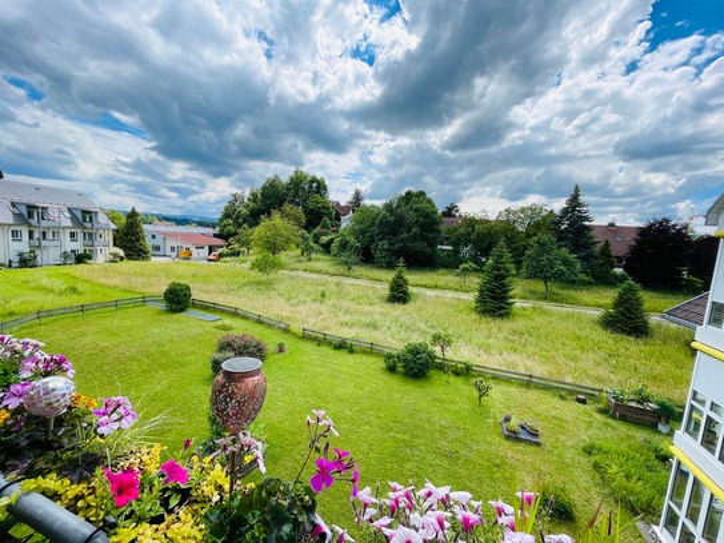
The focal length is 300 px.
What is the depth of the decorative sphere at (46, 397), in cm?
198.3
